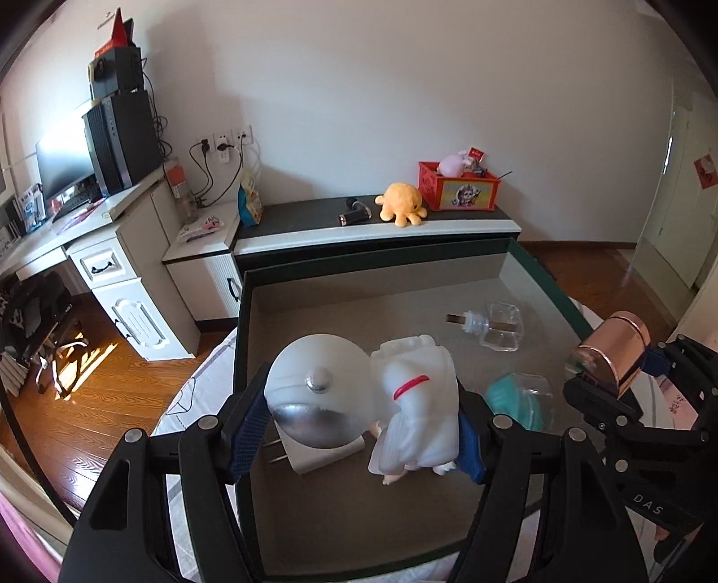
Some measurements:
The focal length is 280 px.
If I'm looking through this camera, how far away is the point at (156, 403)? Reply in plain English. The point at (156, 403) appears at a camera distance of 86.6 cm.
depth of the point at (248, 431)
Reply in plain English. The point at (248, 431) appears at a camera distance of 7.5 cm.
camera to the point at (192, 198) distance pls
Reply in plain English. Looking through the camera, the point at (192, 198) is about 101.9 cm away.
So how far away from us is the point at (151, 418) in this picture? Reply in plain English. The camera is separated from the point at (151, 418) by 81.7 cm.
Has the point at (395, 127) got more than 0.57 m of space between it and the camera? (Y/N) Y
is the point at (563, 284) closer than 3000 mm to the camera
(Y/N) Y
